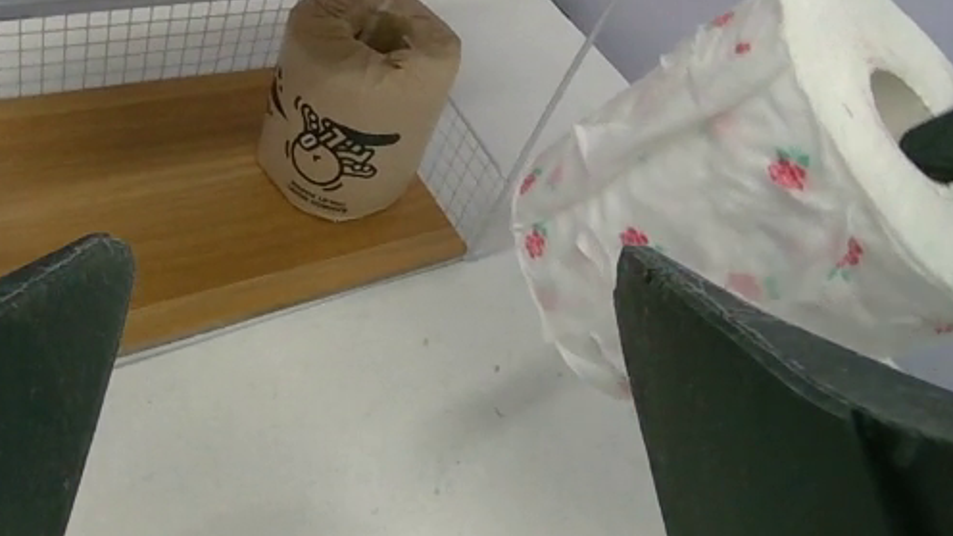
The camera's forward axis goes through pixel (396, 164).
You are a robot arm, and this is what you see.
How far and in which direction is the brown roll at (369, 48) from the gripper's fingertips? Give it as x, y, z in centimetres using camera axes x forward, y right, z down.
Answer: (31.7, -1.0, -8.2)
